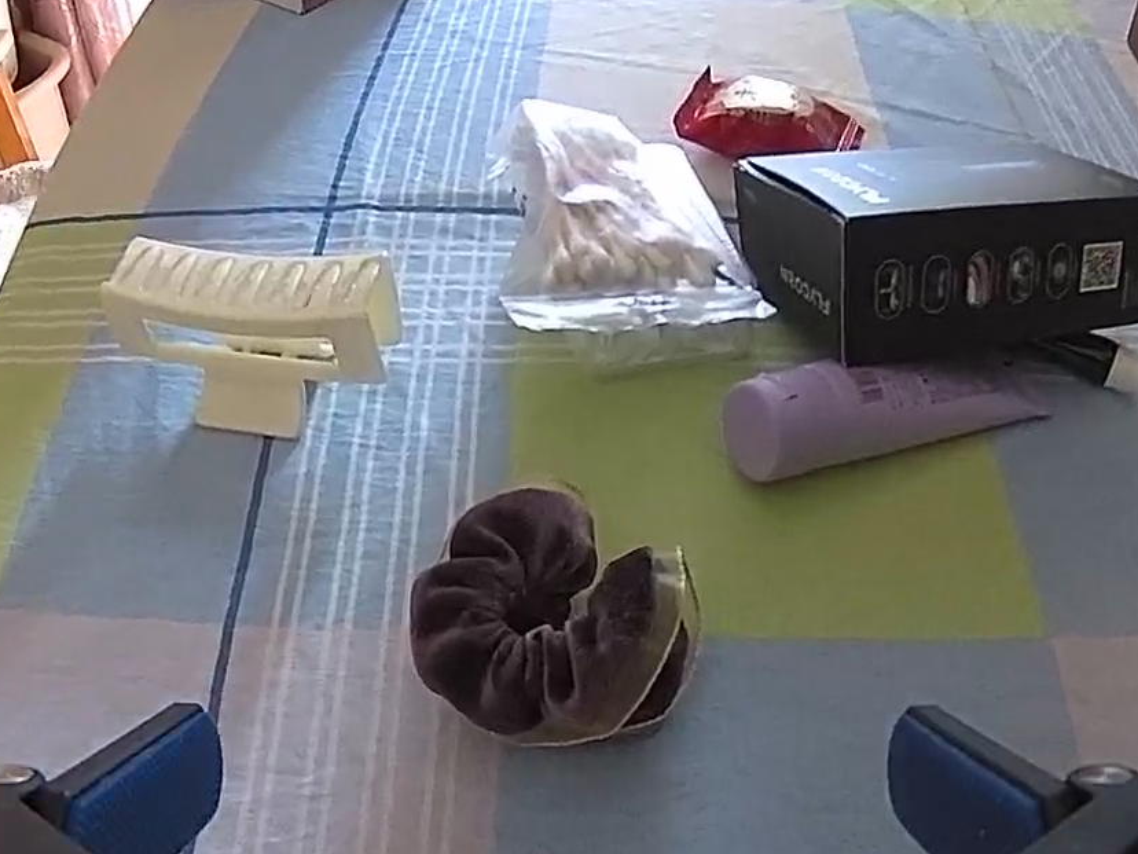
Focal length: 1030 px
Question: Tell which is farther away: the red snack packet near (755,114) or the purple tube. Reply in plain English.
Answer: It would be the red snack packet.

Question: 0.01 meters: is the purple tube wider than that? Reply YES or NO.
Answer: YES

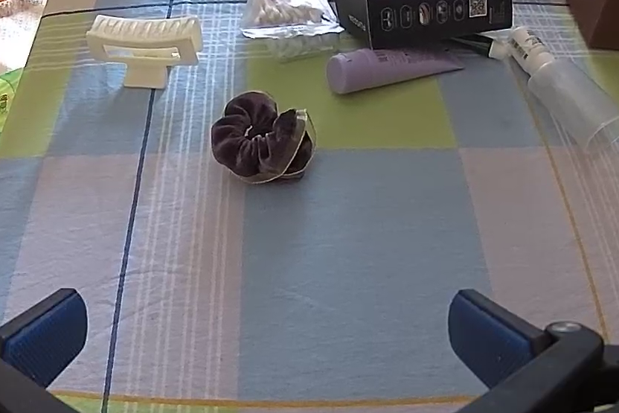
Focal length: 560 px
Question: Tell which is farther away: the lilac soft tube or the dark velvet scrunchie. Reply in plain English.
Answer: It would be the lilac soft tube.

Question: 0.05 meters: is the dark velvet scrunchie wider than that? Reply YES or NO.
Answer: YES

